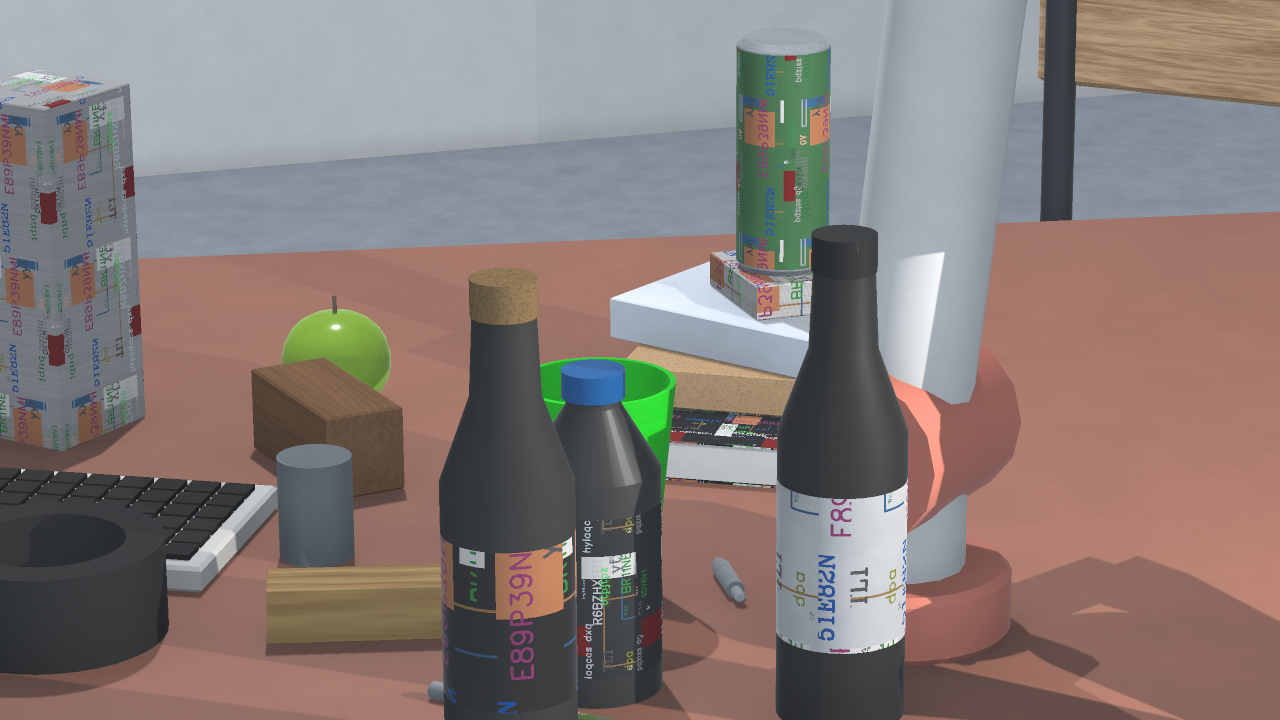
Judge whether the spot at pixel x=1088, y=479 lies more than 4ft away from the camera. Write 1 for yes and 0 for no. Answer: 1
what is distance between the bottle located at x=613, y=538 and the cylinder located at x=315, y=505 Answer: 0.8ft
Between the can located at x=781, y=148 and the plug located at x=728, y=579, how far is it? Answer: 1.0ft
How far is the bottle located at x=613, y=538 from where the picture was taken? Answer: 5.7ft
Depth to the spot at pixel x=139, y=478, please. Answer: 6.6ft
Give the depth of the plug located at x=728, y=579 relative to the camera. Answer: 6.2ft
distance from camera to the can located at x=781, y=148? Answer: 6.9ft
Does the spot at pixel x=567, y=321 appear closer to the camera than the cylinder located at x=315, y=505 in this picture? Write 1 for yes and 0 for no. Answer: 0
